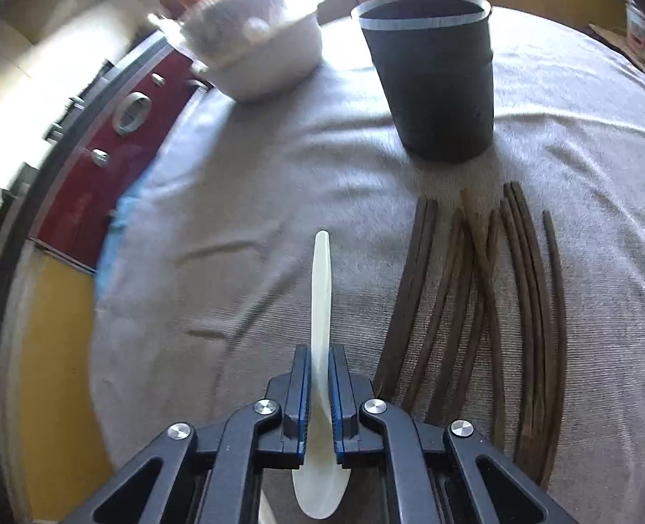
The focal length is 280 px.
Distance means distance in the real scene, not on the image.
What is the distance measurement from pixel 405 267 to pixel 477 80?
0.389ft

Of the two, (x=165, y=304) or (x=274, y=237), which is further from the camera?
(x=165, y=304)

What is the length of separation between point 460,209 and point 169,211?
0.959 feet

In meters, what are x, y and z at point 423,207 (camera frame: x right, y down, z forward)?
(0.062, -0.034, 0.163)

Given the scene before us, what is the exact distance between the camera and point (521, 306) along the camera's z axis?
4.63 inches

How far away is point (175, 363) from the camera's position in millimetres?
190

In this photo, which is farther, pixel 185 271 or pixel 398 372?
pixel 185 271

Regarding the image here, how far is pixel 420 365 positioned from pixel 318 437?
61mm

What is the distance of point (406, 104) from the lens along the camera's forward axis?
0.484 ft

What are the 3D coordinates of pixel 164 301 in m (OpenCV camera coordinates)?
(-0.144, 0.034, 0.225)

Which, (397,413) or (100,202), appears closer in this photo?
(397,413)

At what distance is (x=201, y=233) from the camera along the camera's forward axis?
23.8 centimetres

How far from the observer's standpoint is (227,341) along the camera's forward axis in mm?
179

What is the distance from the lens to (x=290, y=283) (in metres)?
0.18

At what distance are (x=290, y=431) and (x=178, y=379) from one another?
15.7 centimetres

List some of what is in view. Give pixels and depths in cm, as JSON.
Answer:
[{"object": "white lidded dish", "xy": [261, 49], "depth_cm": 22.8}, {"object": "table", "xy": [264, 212], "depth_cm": 21.6}, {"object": "dark cup", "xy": [434, 80], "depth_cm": 11.9}]

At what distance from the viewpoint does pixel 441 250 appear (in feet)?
0.49

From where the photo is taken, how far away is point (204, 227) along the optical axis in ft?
0.79
